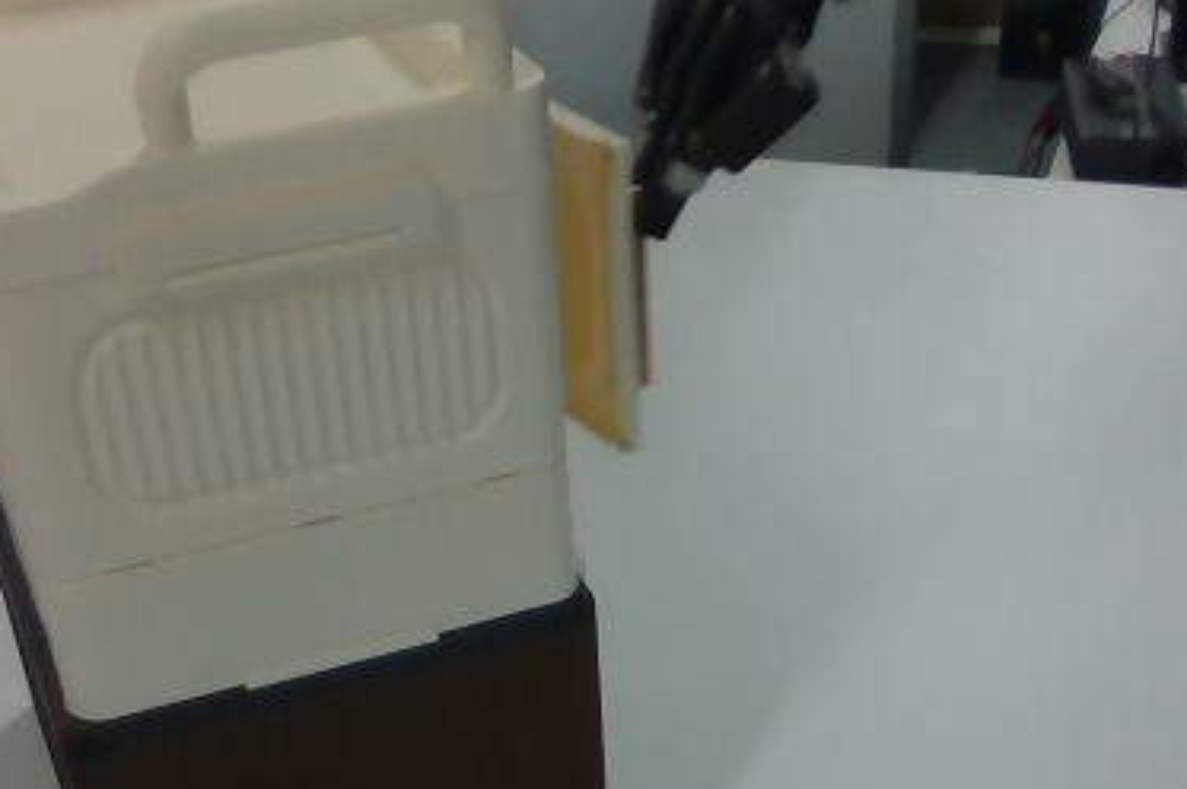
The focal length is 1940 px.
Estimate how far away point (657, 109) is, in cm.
88.0
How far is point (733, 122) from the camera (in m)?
0.827
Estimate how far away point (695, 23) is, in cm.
86.0
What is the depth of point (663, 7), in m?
0.899
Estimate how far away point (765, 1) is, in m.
0.826
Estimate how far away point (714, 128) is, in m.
0.834
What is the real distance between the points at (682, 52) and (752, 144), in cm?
5.9
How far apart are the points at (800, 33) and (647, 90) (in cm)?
9.0
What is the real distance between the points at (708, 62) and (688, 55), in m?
0.024
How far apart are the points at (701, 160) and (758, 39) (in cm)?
5.9
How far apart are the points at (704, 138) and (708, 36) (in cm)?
5.5
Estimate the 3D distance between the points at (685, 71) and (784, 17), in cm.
6.4
